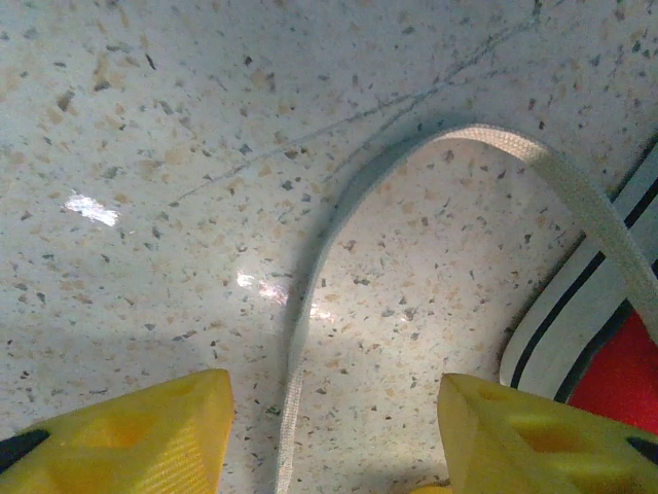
### Let me know the depth of point (x=637, y=321). Report lengths in cm.
11.2

### checking depth order, point (x=257, y=396) or point (x=88, y=179) nearer the camera?
point (x=88, y=179)

### Estimate how far from the lens point (x=119, y=131) is. Report lengths in cm.
9.2

### What distance is there between point (x=637, y=321) and point (x=257, y=396) in cm?
11.7

### Give me the range from the camera to point (x=12, y=245). Report lengths in cm.
9.9

### the depth at point (x=247, y=256) in cm?
11.2

